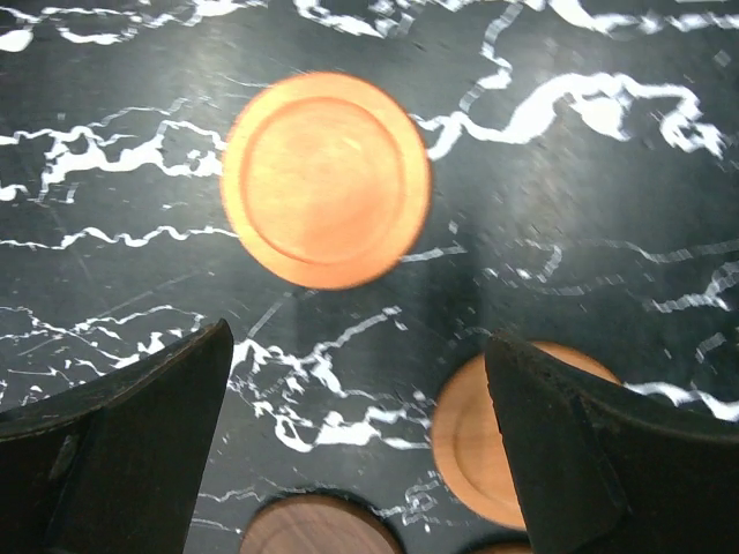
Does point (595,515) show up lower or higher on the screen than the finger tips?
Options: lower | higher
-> lower
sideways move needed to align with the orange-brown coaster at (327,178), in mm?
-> 13 mm to the left
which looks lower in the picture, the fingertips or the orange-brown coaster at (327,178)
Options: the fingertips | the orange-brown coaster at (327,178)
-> the fingertips
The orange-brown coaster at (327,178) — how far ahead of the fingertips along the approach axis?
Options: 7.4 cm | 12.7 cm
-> 7.4 cm
